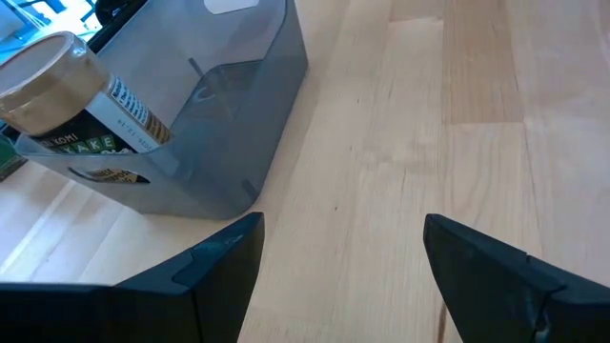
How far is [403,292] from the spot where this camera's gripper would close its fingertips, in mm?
70

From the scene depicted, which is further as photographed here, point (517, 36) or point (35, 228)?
point (35, 228)

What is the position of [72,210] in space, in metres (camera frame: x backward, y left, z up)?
(-0.264, 0.203, -0.031)

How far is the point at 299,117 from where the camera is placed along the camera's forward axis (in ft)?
0.82

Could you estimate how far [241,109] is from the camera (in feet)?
0.60

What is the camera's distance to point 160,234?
0.721 feet

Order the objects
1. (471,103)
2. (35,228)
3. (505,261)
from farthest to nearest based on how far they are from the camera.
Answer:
(35,228) > (471,103) > (505,261)

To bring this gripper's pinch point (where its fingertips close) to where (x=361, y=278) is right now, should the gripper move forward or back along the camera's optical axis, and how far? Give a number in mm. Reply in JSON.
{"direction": "forward", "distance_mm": 53}

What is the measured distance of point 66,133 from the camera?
6.60 inches

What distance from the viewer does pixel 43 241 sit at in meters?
0.25

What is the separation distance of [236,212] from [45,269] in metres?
0.16

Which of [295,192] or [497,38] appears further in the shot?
[497,38]

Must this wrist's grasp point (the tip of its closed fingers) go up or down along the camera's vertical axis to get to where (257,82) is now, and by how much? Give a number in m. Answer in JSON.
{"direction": "up", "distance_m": 0.078}

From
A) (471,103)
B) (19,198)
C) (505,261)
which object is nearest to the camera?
(505,261)

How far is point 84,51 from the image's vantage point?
0.16 m

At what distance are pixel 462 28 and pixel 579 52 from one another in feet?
0.27

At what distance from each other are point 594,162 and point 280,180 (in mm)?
180

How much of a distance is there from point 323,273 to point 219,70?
0.25 m

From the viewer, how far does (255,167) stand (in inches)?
8.14

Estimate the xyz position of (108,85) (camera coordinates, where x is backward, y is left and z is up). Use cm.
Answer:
(-17.3, 11.3, 5.0)

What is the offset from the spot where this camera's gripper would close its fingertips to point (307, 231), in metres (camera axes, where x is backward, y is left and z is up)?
(-0.079, 0.010, -0.015)

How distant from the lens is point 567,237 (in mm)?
146

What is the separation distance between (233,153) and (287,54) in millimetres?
101

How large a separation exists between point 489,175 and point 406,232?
5.9cm

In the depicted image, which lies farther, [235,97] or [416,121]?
[235,97]

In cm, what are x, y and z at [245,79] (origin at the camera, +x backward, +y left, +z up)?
(-29.9, 6.0, 9.2)

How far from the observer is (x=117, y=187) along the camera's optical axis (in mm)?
194
